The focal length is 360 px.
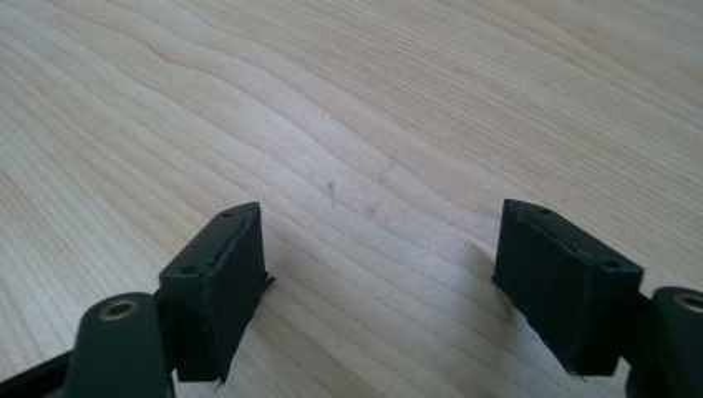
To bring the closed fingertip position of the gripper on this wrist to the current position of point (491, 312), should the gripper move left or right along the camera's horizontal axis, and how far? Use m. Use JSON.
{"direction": "right", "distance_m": 0.031}

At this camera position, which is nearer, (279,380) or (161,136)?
(279,380)

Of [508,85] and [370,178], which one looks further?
[508,85]

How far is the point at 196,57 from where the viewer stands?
15.2 cm

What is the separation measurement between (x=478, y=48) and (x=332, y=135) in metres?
0.078

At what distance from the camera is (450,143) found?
0.425 ft

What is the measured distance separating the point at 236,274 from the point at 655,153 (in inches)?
5.74

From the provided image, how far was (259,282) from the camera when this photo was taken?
0.318 ft

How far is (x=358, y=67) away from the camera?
14.9 cm

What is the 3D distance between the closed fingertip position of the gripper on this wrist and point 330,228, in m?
0.015

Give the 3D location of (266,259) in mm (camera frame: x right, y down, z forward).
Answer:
(-25, 18, 108)

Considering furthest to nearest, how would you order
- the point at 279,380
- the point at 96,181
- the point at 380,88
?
the point at 380,88 > the point at 96,181 > the point at 279,380

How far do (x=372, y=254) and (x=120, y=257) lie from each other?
0.249ft

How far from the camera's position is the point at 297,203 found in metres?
0.117

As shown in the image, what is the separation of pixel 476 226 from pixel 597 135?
62mm

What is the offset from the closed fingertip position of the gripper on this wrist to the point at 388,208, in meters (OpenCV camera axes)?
(0.003, -0.004, 0.004)

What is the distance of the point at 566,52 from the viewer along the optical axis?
15.4 cm

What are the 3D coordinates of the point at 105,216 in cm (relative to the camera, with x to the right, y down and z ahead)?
(-7.9, 0.6, 11.4)

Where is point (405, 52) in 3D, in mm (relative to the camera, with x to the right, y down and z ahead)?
(23, -62, 153)

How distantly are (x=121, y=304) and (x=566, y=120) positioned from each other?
0.487 ft

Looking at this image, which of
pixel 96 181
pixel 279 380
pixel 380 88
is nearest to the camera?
pixel 279 380

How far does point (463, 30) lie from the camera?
0.160 metres

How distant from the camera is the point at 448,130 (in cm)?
13.3

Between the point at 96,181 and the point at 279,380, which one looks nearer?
the point at 279,380

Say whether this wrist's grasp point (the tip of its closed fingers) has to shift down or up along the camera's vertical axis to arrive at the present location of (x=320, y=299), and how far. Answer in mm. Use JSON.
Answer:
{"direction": "down", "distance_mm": 22}

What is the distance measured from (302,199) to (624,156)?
0.114 m

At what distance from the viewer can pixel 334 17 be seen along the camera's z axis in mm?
165
